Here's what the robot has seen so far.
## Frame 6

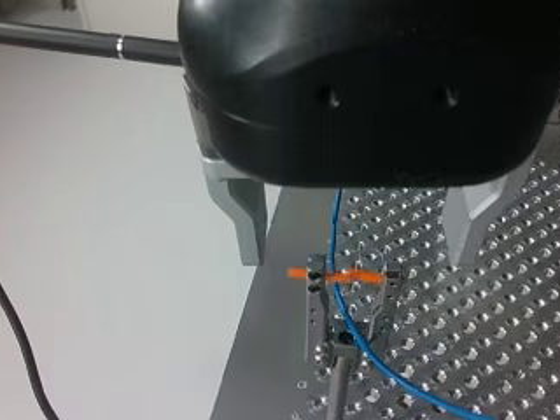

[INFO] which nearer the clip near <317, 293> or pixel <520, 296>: clip near <317, 293>
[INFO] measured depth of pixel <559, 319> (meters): 0.355
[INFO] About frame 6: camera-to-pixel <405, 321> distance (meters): 0.356
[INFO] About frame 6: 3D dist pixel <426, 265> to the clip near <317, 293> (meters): 0.229
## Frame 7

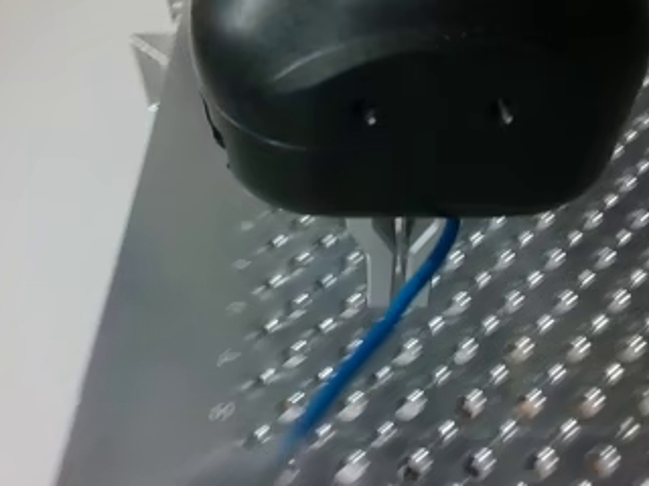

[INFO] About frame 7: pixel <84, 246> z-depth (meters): 0.287
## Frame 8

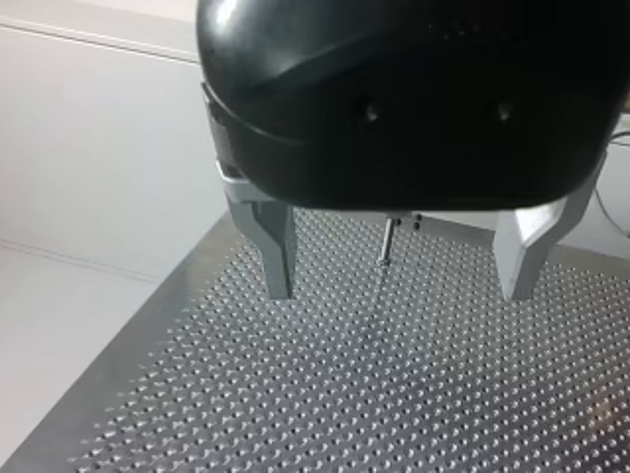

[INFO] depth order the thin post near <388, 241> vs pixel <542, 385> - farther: thin post near <388, 241>
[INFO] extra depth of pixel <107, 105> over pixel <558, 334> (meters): 0.837
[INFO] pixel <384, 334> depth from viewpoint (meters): 0.703
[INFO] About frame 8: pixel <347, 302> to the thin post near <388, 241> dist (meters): 0.121
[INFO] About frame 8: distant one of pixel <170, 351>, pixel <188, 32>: pixel <188, 32>
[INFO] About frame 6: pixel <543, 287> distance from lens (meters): 0.370
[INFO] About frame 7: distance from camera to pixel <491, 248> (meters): 0.245
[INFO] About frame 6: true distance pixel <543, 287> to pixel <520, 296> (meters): 0.021
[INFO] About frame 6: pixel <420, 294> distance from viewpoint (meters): 0.367
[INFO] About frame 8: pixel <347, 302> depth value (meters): 0.749
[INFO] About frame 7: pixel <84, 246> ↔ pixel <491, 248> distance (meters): 0.181
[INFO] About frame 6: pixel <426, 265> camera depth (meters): 0.390
